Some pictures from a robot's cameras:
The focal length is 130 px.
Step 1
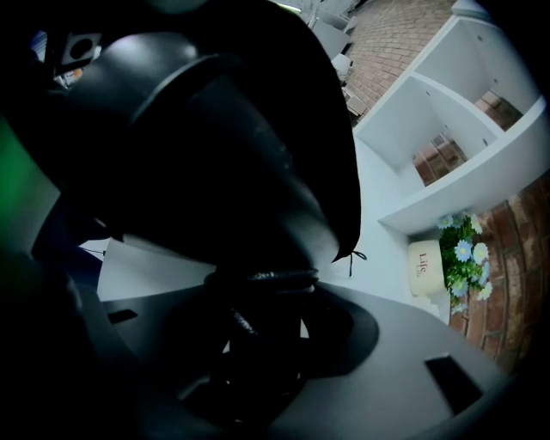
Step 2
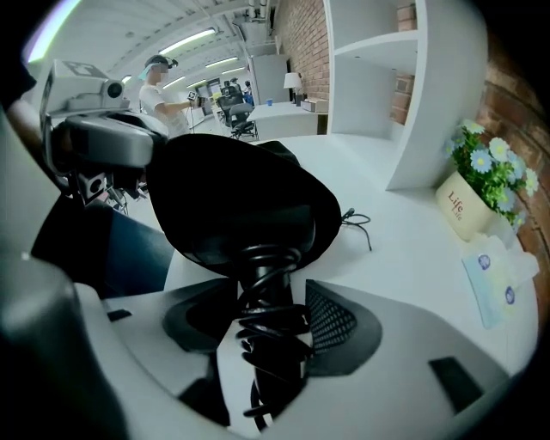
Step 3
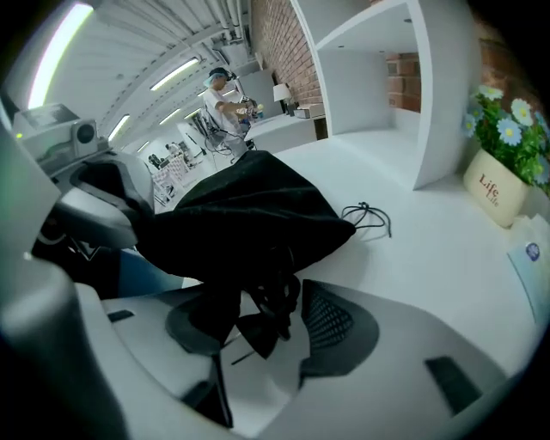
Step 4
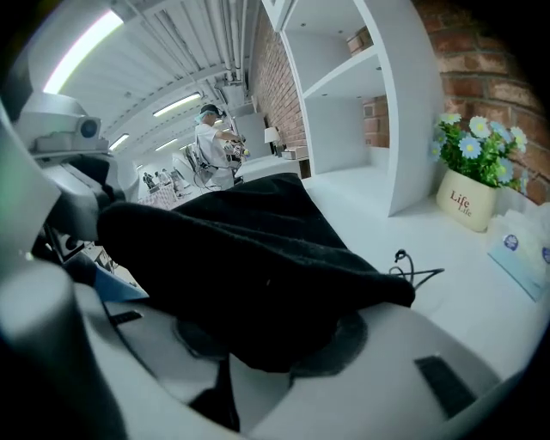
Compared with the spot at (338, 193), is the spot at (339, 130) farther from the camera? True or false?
true

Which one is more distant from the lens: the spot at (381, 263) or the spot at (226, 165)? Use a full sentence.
Of the spot at (381, 263) and the spot at (226, 165), the one with the larger depth is the spot at (226, 165).

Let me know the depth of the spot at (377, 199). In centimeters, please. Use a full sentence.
The camera depth at the spot at (377, 199) is 22.1 centimetres.

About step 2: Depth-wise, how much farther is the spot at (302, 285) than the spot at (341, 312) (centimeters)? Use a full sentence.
Taking the spot at (341, 312) as the reference, the spot at (302, 285) is farther away by 7.8 centimetres.

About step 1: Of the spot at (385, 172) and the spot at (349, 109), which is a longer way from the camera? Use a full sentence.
Comparing how far the spot at (385, 172) and the spot at (349, 109) are from the camera, the farther is the spot at (349, 109).

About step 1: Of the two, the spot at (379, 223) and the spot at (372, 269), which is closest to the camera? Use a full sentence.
In the comparison between the spot at (379, 223) and the spot at (372, 269), the closer to the camera is the spot at (372, 269).

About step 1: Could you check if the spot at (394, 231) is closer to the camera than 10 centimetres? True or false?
false

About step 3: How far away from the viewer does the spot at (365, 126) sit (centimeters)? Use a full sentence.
The depth of the spot at (365, 126) is 29.7 centimetres.

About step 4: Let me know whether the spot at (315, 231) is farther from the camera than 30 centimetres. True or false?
false

